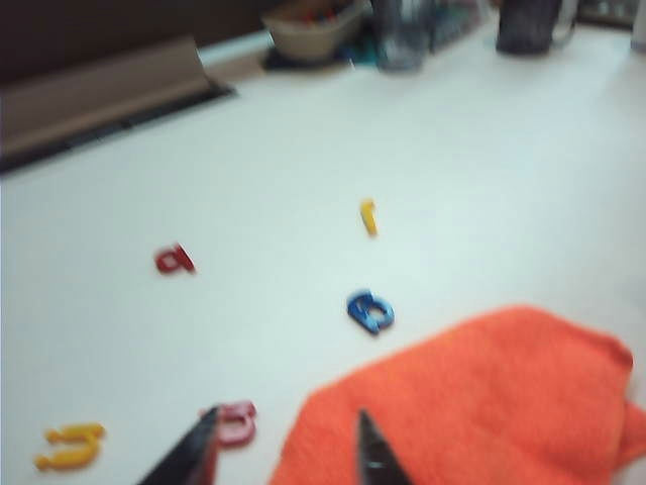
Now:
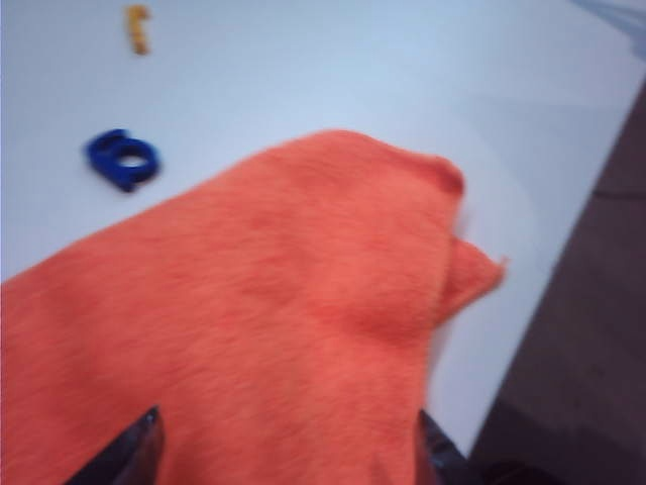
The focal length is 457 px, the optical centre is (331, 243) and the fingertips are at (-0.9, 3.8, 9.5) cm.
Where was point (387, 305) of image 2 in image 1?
[574, 448]
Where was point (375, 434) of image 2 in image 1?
out of view
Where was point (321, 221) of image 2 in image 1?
[518, 377]
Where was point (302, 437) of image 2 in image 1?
out of view
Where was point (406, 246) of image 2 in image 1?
[587, 404]
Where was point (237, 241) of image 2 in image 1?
[462, 385]
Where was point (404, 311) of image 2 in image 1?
[588, 455]
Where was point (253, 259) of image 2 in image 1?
[474, 398]
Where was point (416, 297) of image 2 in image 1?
[597, 445]
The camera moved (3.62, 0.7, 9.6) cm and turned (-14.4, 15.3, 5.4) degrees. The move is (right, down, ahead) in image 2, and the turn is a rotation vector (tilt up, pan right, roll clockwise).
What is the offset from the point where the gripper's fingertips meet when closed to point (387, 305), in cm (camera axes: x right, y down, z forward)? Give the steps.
Same point in image 1: (574, 448)
Lens distortion: small
Corrected for the turn = (574, 448) rotated by (14.4, -15.3, -5.4) degrees = (433, 294)
Shift in x = 433 − 387 = 46 px
Pixels from centre = 433 − 331 = 102 px
Depth = (focal length × move right − pixels from centre × move ahead) ÷ shift = (457 × 3.62 − 102 × 9.6) ÷ 46 = (1654.34 − 979.2) ÷ 46 = 675.14 ÷ 46 = 14.7 cm
Right of the camera = (x − centre x) × depth ÷ focal length = (387 − 331) × 14.7 ÷ 457 = 1.8 cm
Down from the camera = (y − centre y) × depth ÷ focal length = (305 − 243) × 14.7 ÷ 457 = 2.0 cm
Offset = (right, down, depth) − fingertips = (1.8, 2.0, 14.7) − (-0.9, 3.8, 9.5) = (2.7, -1.8, 5.2) cm
Is that point where the fingertips would close? no
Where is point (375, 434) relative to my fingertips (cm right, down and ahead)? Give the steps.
Same point in image 1: out of view, so can't triangulate
Estimated depth ≈ 12.9 cm
Right of the camera = (x − centre x) × depth ÷ focal length = (375 − 331) × 12.9 ÷ 457 = 1.2 cm
Down from the camera = (y − centre y) × depth ÷ focal length = (434 − 243) × 12.9 ÷ 457 = 5.4 cm
Offset = (right, down, depth) − fingertips = (1.2, 5.4, 12.9) − (-0.9, 3.8, 9.5) = (2.1, 1.6, 3.4) cm
Is that point where the fingertips would close? no
